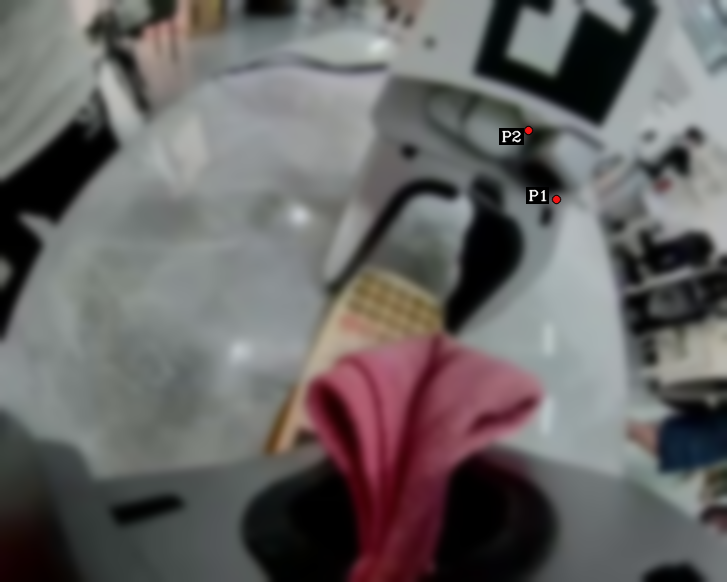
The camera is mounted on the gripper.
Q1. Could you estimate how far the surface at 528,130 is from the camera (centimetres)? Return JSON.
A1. {"value_cm": 7.3}

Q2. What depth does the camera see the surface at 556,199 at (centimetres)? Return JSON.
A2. {"value_cm": 9.3}

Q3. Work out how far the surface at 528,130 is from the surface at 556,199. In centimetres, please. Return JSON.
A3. {"value_cm": 4.1}

